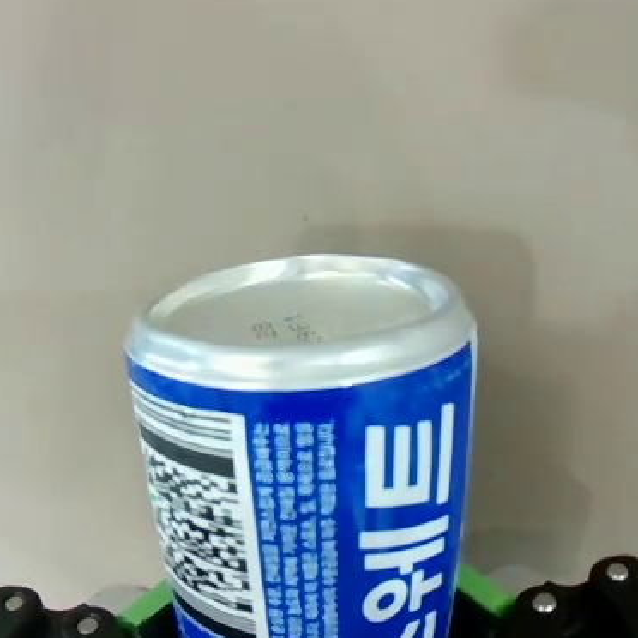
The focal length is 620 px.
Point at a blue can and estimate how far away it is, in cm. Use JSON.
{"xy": [304, 455], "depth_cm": 7.2}
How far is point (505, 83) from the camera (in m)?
0.105
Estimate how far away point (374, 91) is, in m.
0.119
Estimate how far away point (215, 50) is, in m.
0.132
